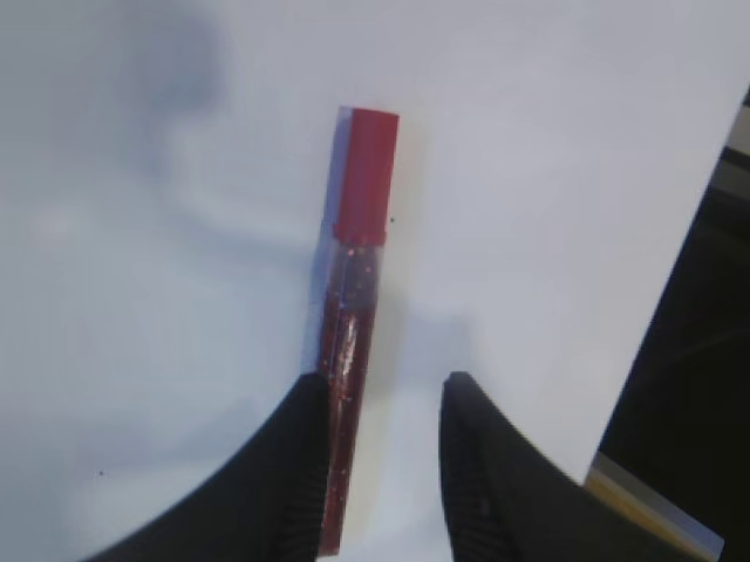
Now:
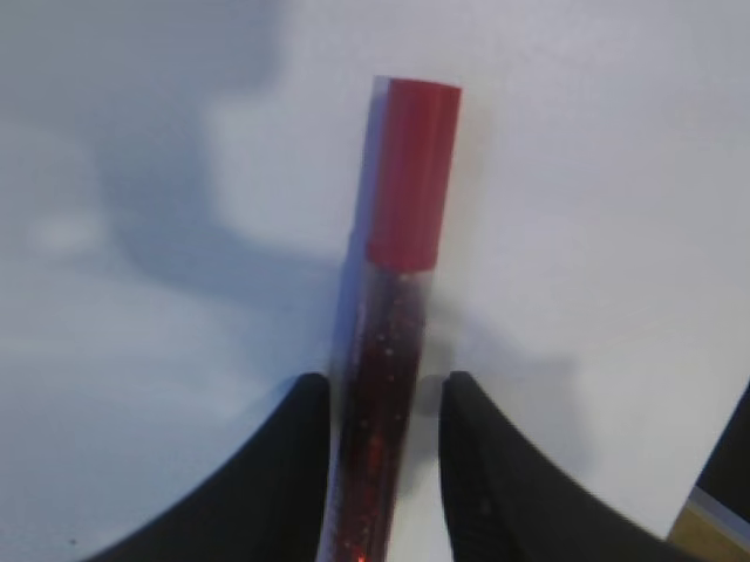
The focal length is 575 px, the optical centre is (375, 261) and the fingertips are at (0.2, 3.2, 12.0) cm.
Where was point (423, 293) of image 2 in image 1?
[375, 267]
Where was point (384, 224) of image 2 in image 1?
[347, 211]
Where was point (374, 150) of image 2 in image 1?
[339, 159]
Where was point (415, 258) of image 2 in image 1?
[370, 235]
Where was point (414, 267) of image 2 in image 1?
[369, 242]
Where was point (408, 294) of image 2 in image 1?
[365, 265]
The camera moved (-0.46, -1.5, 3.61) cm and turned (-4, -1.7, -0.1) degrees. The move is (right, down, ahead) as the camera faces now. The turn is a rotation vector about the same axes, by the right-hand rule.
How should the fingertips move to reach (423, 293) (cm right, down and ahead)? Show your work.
Same point in image 1: (375, 267)
Lens distortion: small
Corrected for the turn = (375, 267) rotated by (4, 1.7, 0.1) degrees = (392, 227)
Disparity in y = 227 - 293 = -66 px
Pixels from centre = 227 - 261 = -34 px
Depth = (focal length × move down - pixels from centre × move ahead) / disparity = (575 × (-1.5) - (-34) × 3.61) / (-66) = (-862.5 - (-122.74)) / (-66) = -739.76 / (-66) = 11.2 cm
Right of the camera = (x - centre x) × depth / focal length = (423 - 375) × 11.2 / 575 = 0.9 cm
Down from the camera = (y - centre y) × depth / focal length = (293 - 261) × 11.2 / 575 = 0.6 cm
Offset = (right, down, depth) - fingertips = (0.9, 0.6, 11.2) - (0.2, 3.2, 12.0) = (0.7, -2.6, -0.8) cm
Would closing now pinch that exact spot? no
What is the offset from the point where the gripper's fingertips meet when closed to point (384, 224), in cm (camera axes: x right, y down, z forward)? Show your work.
Same point in image 1: (347, 211)
Lens distortion: small
Corrected for the turn = (347, 211) rotated by (4, 1.7, 0.1) degrees = (364, 170)
Disparity in y = 170 - 224 = -54 px
Pixels from centre = 170 - 261 = -91 px
Depth = (focal length × move down - pixels from centre × move ahead) / disparity = (575 × (-1.5) - (-91) × 3.61) / (-54) = (-862.5 - (-328.51)) / (-54) = -533.99 / (-54) = 9.9 cm
Right of the camera = (x - centre x) × depth / focal length = (384 - 375) × 9.9 / 575 = 0.2 cm
Down from the camera = (y - centre y) × depth / focal length = (224 - 261) × 9.9 / 575 = -0.6 cm
Offset = (right, down, depth) - fingertips = (0.2, -0.6, 9.9) - (0.2, 3.2, 12.0) = (0.0, -3.8, -2.1) cm
Would closing now pinch that exact spot? no
